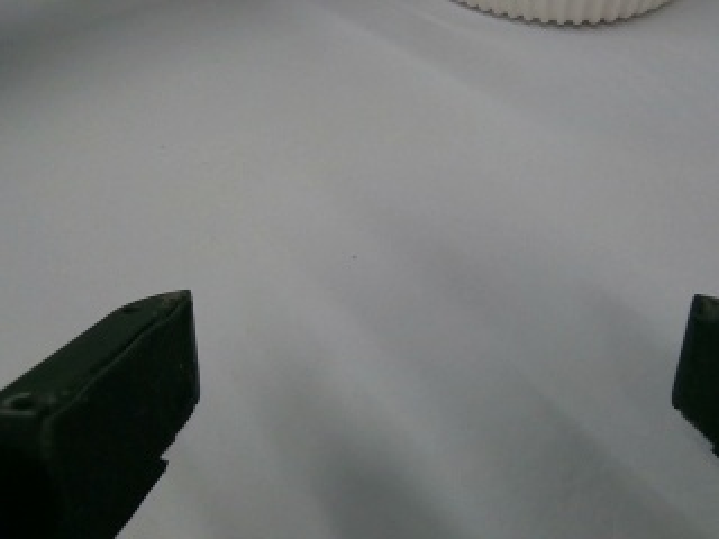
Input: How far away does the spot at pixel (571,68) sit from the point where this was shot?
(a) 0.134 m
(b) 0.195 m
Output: b
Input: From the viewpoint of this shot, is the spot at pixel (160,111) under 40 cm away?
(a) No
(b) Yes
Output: b
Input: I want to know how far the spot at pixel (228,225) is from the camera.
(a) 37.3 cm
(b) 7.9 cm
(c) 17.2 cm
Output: c
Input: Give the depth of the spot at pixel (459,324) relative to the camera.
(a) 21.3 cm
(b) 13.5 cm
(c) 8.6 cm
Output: b
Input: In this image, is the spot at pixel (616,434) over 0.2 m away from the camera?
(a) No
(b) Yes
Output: a
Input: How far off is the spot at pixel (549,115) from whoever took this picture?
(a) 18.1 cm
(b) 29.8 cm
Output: a
